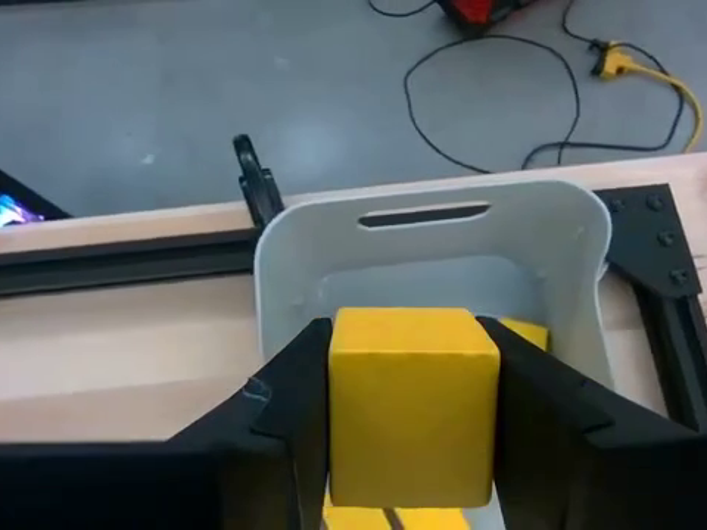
Out of point (296, 114) and point (56, 390), the one further from the camera is point (296, 114).
The nearer to the camera, of point (293, 486) and point (439, 117), is point (293, 486).
Relative to the camera, point (685, 118) sits at a depth of 4.0 feet.
Out of point (388, 68) and point (436, 239), closest to the camera is point (436, 239).
The vector from point (685, 118) to point (439, 117) has a length of 2.1 feet.
The direct distance between point (296, 114) and point (436, 239) works out to 3.6 feet.
